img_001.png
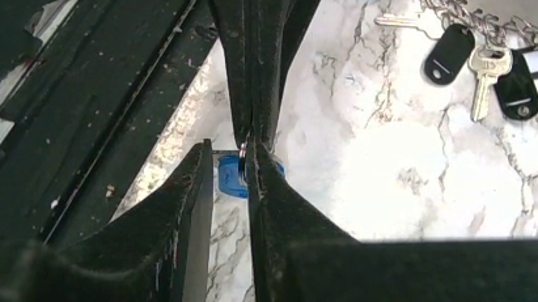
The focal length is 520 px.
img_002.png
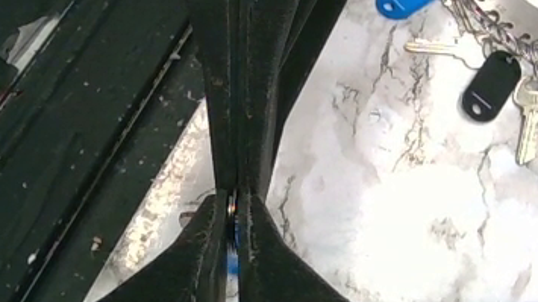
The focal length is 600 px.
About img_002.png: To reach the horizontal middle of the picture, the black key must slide left.
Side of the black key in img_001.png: right.
